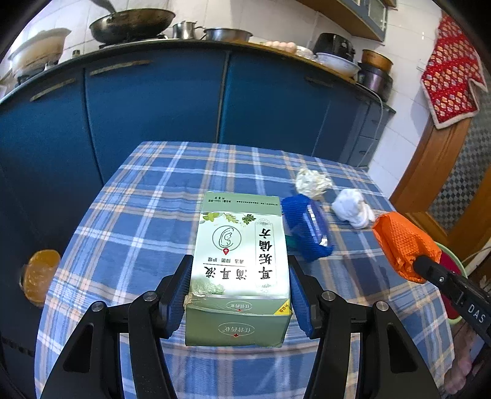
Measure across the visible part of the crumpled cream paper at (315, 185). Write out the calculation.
Physical span ≈ 5.1 cm
Endpoints: (295, 177), (327, 190)
Span in the image = sqrt((327 - 295)^2 + (190 - 177)^2) = 35 px
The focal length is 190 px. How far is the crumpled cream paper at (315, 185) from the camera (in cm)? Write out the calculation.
Depth = focal length * physical span / span in the image = 190 * 5.1 / 35 = 27.7 cm
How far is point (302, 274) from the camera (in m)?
0.095
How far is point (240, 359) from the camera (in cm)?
12.0
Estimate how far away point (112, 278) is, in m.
0.153
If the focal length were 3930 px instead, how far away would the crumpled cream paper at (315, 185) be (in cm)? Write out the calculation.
Depth = focal length * physical span / span in the image = 3930 * 5.1 / 35 = 572.7 cm
